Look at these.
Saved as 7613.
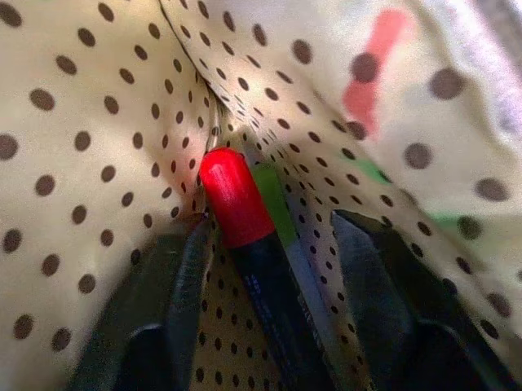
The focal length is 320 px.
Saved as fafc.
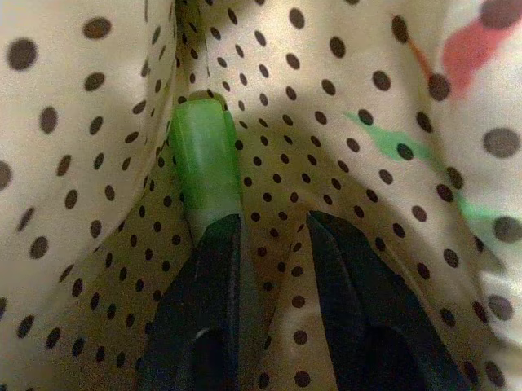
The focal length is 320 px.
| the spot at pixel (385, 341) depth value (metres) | 0.061 |
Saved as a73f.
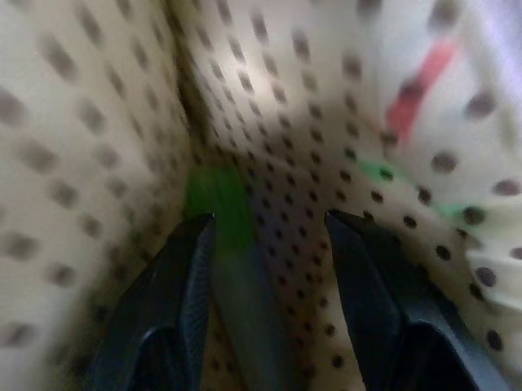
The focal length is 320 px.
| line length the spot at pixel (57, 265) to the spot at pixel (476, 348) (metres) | 0.081 |
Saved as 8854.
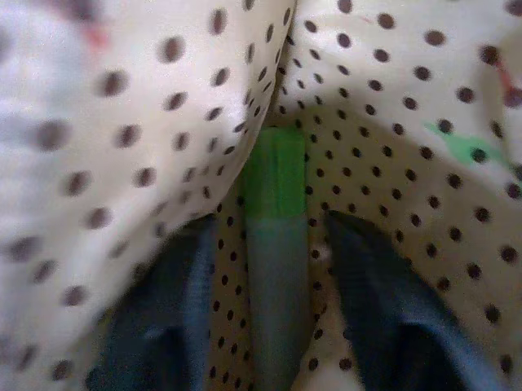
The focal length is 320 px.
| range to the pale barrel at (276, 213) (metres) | 0.125 |
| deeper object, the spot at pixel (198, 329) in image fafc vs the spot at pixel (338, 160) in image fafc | spot at pixel (338, 160) in image fafc |
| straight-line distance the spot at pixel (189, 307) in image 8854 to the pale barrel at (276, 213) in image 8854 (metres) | 0.067 |
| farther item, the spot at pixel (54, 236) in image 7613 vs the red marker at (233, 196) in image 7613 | red marker at (233, 196) in image 7613 |
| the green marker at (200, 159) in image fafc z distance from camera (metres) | 0.114 |
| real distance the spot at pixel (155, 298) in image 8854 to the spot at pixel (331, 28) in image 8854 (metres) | 0.092 |
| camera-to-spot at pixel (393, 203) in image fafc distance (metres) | 0.085 |
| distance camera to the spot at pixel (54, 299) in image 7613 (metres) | 0.066 |
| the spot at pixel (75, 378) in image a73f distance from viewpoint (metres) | 0.067 |
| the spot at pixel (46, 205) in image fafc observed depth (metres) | 0.066 |
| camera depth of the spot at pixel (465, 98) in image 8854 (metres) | 0.082 |
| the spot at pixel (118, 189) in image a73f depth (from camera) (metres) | 0.076 |
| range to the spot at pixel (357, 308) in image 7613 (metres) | 0.087 |
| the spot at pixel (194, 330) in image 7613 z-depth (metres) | 0.078 |
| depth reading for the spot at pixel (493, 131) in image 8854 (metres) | 0.078 |
